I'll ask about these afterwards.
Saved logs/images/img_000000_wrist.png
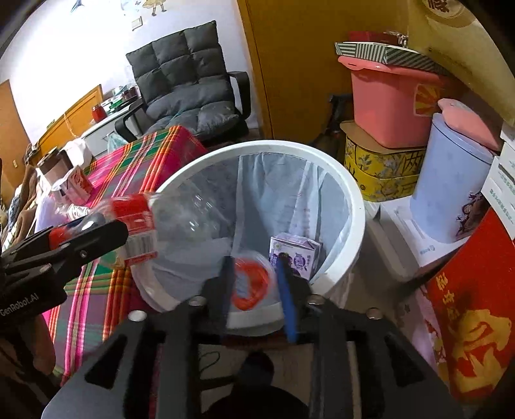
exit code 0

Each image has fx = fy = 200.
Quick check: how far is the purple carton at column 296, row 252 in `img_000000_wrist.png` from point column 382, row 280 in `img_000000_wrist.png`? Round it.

13 inches

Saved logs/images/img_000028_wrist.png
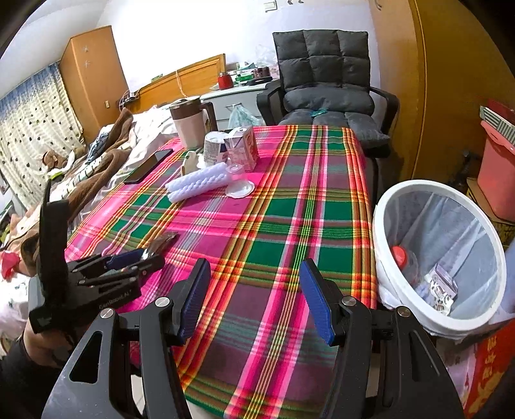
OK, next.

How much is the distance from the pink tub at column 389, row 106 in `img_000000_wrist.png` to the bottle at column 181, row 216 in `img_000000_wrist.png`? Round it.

18 inches

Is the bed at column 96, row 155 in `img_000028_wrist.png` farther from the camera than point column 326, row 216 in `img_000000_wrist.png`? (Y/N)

Y

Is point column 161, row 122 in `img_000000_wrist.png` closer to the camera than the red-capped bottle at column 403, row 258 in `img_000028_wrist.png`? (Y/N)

N

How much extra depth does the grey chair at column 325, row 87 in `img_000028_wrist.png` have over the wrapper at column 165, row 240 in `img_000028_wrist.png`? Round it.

18 inches

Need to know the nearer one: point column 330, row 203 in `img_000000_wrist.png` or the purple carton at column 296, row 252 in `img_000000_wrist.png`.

point column 330, row 203 in `img_000000_wrist.png`

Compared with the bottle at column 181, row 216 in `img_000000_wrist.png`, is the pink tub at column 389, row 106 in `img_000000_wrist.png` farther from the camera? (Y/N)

Y

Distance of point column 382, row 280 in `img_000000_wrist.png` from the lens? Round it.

16 inches

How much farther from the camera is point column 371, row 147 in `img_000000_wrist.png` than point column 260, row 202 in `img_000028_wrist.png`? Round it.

5 inches

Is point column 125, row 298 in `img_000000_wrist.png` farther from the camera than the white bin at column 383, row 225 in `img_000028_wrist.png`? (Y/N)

N

